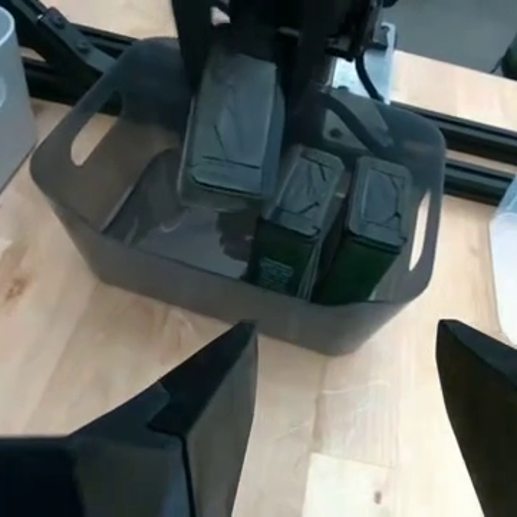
required lateral move for the grey bin at 178,264: left
gripper advance needed to reach the grey bin at 178,264: 4.5 inches
